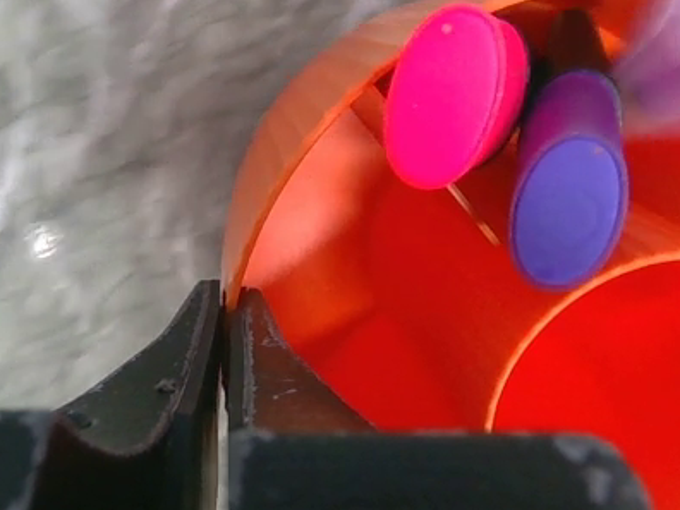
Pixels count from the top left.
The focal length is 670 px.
Let me know the depth of pixel (306, 390). Report lengths in mm. Answer in JSON. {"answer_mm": 88}
farther from camera: pixel (126, 145) or pixel (119, 402)? Answer in JSON. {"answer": "pixel (126, 145)"}
Now determine: pixel (655, 352) or pixel (237, 354), which is farther from the camera? Answer in JSON. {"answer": "pixel (655, 352)"}
How far does the camera sit from pixel (385, 224)? Report lengths in mm. Answer in JSON. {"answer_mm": 177}
the depth at pixel (251, 344)? Report lengths in mm. Answer in JSON. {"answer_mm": 105}
